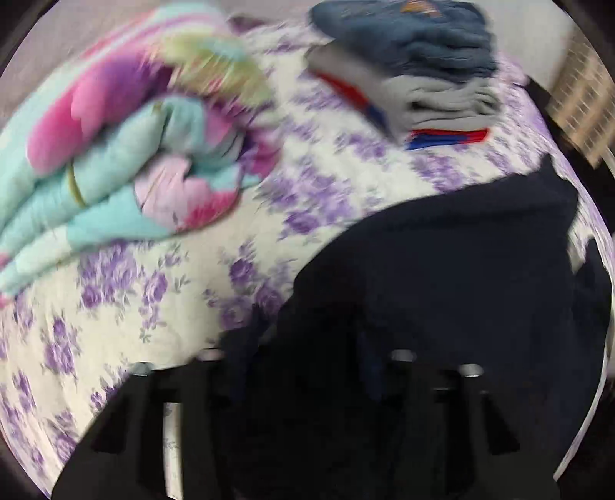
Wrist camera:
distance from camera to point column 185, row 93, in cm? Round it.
approximately 8 cm
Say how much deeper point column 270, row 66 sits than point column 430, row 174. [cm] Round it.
approximately 7 cm
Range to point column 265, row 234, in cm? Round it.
approximately 14 cm
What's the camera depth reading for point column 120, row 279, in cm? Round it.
approximately 12 cm
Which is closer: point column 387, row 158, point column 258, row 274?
point column 258, row 274
